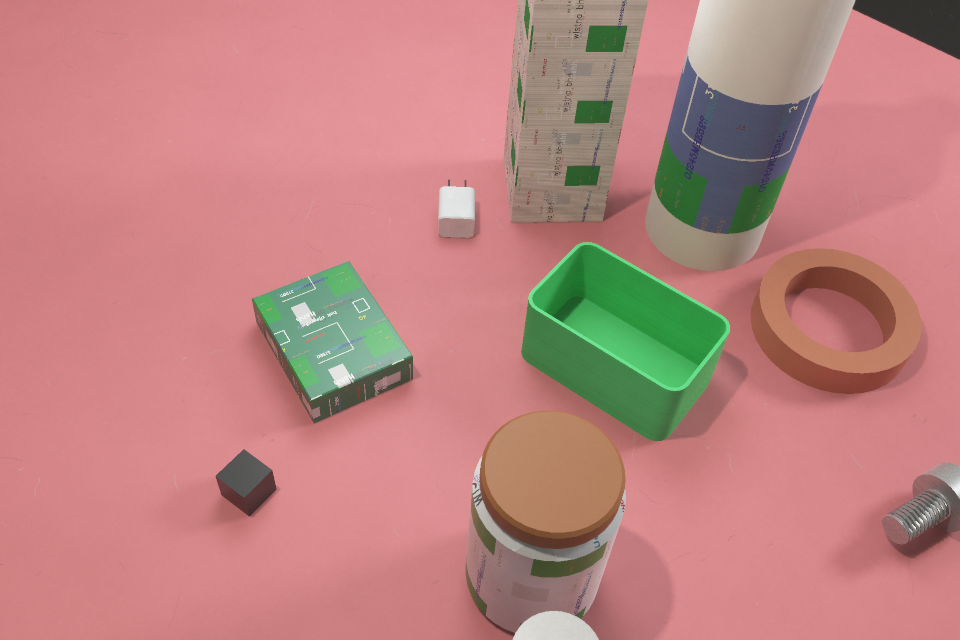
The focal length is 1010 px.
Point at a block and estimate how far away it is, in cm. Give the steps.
Pixel: (246, 482)
Opposite edges: (228, 463), (265, 500)
Size in the image = √((265 − 228)² + (500 − 463)²) = 52 px
Actual size ≈ 3.1 cm
Depth = focal length × actual size / size in the image = 1010 × 3.1 / 52 = 60.2 cm
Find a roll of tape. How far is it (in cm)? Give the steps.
Pixel: (818, 357)
Opposite edges: (761, 284), (908, 358)
Size in the image = √((908 − 761)² + (358 − 284)²) = 165 px
Actual size ≈ 10.7 cm
Depth = focal length × actual size / size in the image = 1010 × 10.7 / 165 = 65.5 cm
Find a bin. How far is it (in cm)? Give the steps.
Pixel: (627, 330)
Opposite edges: (538, 284), (704, 389)
Size in the image = √((704 − 538)² + (389 − 284)²) = 196 px
Actual size ≈ 12.6 cm
Depth = focal length × actual size / size in the image = 1010 × 12.6 / 196 = 64.9 cm
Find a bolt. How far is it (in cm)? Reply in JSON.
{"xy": [927, 505], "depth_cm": 59.5}
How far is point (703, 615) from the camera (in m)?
0.575
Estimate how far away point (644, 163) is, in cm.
80.9
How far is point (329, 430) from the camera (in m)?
0.639
